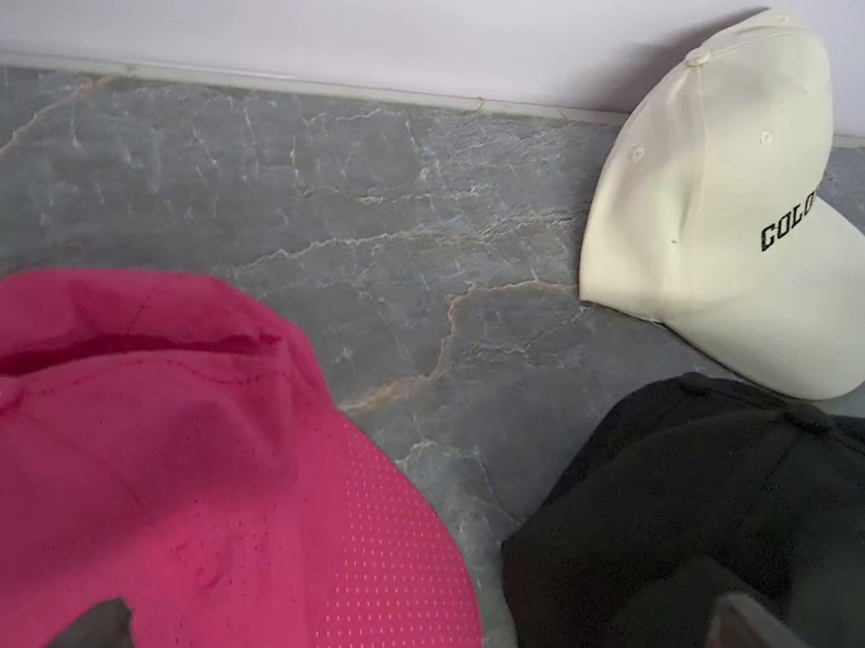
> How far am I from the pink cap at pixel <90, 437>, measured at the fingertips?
5.8 in
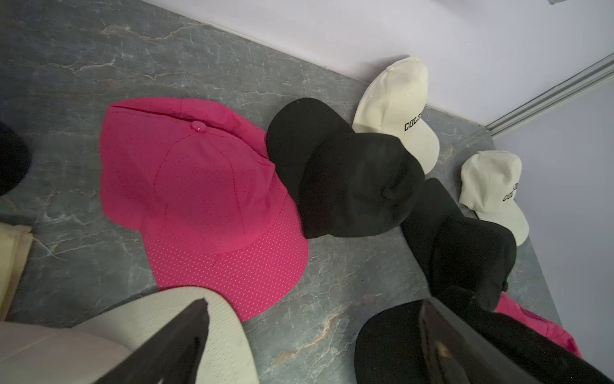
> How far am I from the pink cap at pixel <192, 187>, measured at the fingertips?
7.1 in
